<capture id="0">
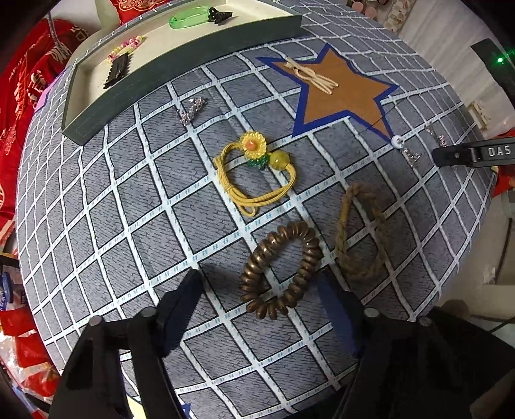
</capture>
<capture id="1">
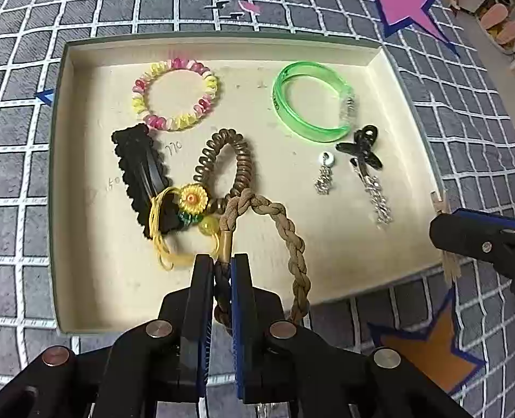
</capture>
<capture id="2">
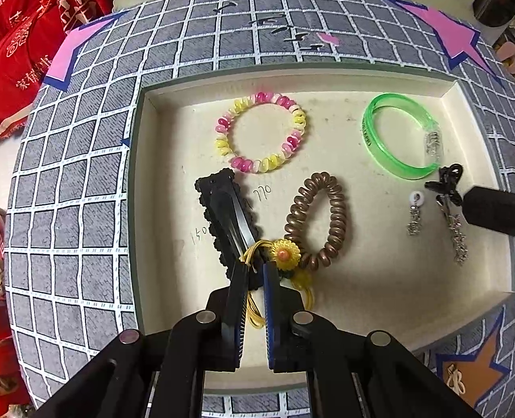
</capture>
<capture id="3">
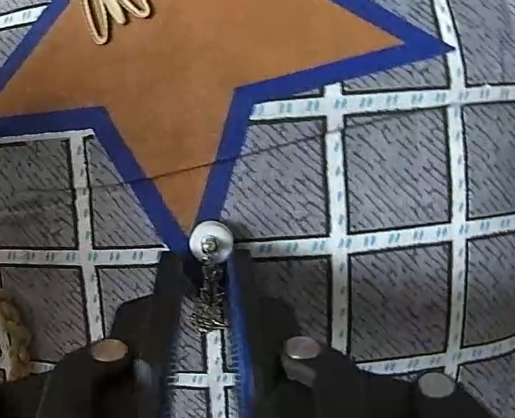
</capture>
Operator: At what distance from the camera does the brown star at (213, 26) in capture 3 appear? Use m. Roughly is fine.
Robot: roughly 0.12 m
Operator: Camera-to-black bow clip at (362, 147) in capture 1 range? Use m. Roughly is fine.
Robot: roughly 0.26 m
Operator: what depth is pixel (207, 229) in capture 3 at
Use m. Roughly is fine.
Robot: roughly 0.13 m
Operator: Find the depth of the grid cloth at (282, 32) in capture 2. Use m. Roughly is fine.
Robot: roughly 0.21 m
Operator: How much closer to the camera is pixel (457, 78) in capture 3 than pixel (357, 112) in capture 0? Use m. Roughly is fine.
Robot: 0.02 m
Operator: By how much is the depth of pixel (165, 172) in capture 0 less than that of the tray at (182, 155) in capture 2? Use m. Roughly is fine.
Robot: 0.04 m
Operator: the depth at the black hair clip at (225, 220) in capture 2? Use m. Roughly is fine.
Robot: roughly 0.16 m
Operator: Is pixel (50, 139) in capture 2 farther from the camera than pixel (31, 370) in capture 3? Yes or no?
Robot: yes
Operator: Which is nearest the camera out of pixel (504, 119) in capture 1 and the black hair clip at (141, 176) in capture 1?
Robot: the black hair clip at (141, 176) in capture 1
